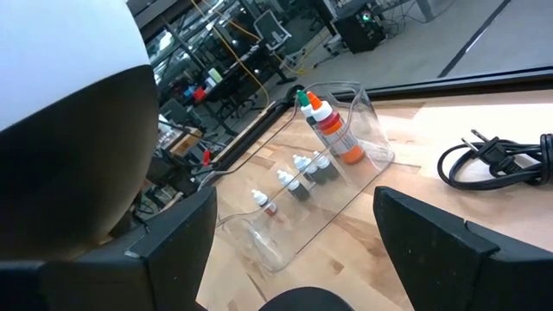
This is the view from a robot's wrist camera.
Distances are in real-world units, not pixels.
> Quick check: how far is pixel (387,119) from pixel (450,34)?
Approx. 256.1 cm.
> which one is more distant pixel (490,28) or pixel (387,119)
Pixel (490,28).
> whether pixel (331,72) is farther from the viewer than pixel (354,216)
Yes.
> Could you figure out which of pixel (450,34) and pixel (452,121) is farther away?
Pixel (450,34).
